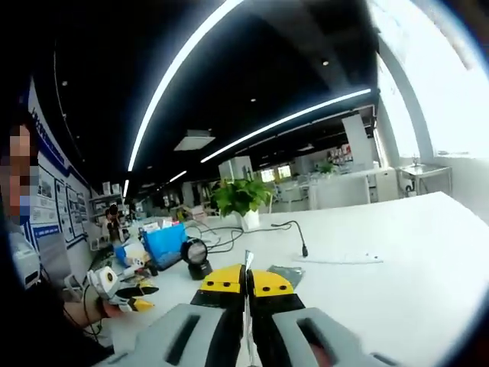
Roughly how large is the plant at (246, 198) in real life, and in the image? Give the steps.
True span ≈ 32.8 cm
Edges: (214, 198), (270, 198)
Span in pixels = 270 − 214 = 56 px
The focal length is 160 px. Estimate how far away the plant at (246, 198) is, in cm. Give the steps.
Distance = focal length × true span / span in pixels = 160 × 32.8 / 56 = 93.7 cm
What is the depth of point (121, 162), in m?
3.756
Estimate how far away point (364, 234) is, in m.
0.469
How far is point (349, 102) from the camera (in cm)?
344.0
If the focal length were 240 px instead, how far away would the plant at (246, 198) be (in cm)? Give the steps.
Distance = focal length × true span / span in pixels = 240 × 32.8 / 56 = 140.6 cm
